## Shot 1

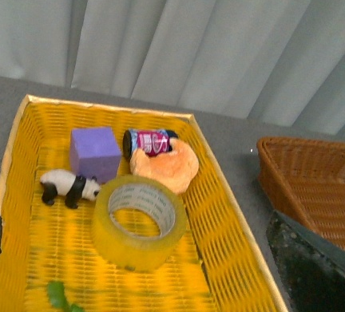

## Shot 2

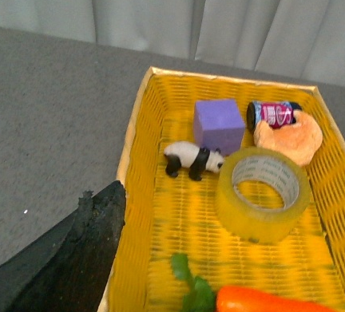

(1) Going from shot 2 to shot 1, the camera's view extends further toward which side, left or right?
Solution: right
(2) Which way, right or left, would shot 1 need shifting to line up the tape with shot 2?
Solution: right
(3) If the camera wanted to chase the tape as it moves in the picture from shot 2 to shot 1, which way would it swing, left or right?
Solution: left
